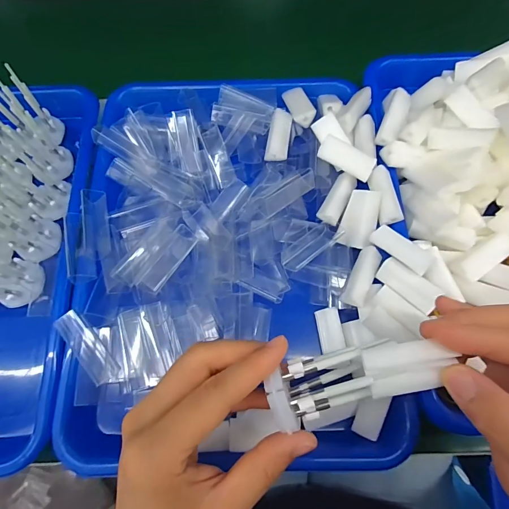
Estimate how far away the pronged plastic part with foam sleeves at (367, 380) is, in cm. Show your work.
Edges: (270, 411), (457, 354)
Real size: about 10.3 cm
Size in the image = sqrt((457 - 270)^2 + (411 - 354)^2) = 195 px
Focal length: about 340 px
Distance = focal length * real size / size in the image = 340 * 10.3 / 195 = 18.0 cm
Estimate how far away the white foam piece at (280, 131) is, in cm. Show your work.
Edges: (283, 109), (274, 161)
Real size: about 4.7 cm
Size in the image = sqrt((283 - 274)^2 + (161 - 109)^2) = 53 px
Distance = focal length * real size / size in the image = 340 * 4.7 / 53 = 30.2 cm
